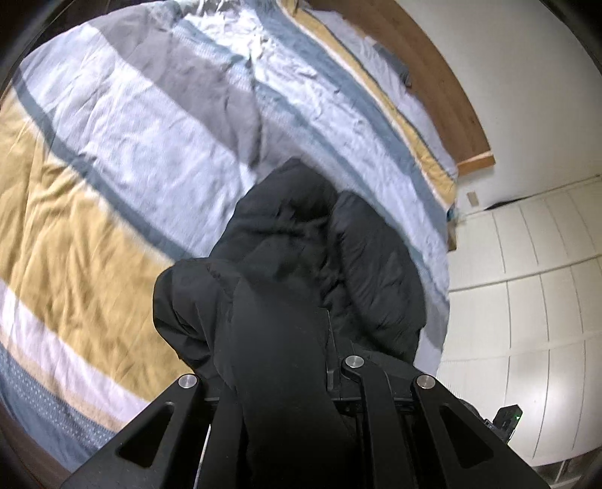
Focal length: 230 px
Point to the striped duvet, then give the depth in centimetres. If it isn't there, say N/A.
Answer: (124,158), 22.2 centimetres
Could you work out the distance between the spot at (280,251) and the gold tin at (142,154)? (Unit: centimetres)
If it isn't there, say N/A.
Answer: N/A
